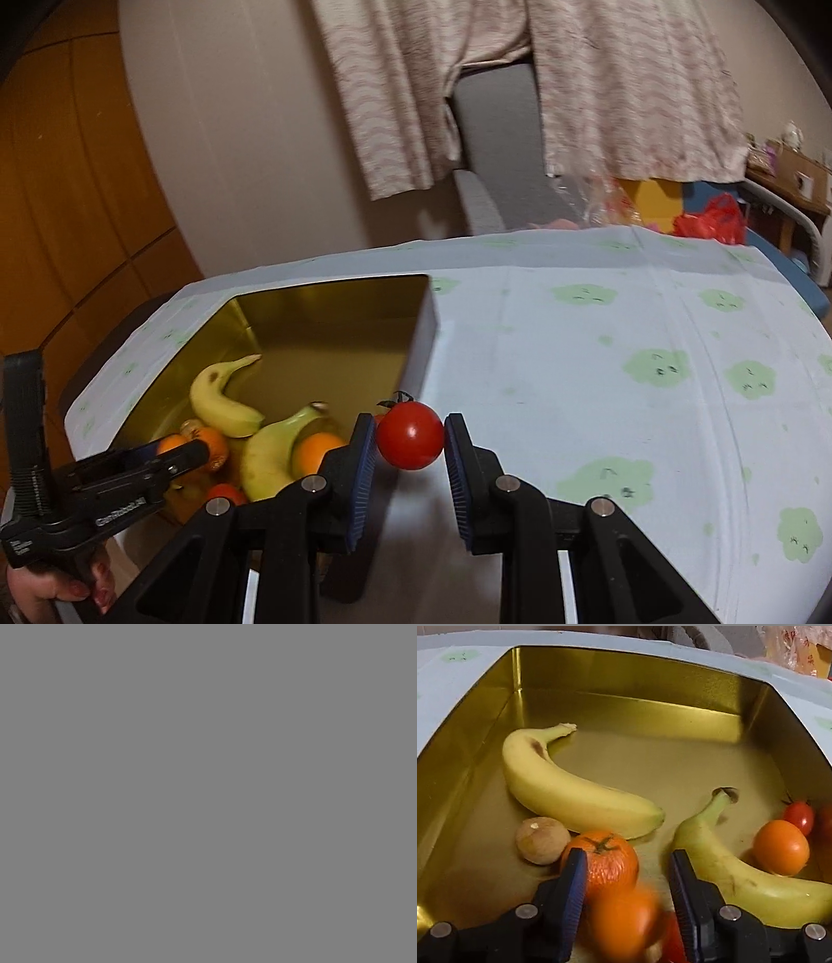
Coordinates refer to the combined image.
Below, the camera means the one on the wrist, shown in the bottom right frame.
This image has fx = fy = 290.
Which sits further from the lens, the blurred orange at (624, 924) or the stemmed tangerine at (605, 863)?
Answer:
stemmed tangerine
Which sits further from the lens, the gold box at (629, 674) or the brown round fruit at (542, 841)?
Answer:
gold box
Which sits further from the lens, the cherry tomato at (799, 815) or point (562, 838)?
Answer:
cherry tomato at (799, 815)
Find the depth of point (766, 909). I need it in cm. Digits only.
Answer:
13.5
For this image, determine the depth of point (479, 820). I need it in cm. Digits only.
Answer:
17.5
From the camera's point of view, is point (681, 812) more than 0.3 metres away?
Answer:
Nope
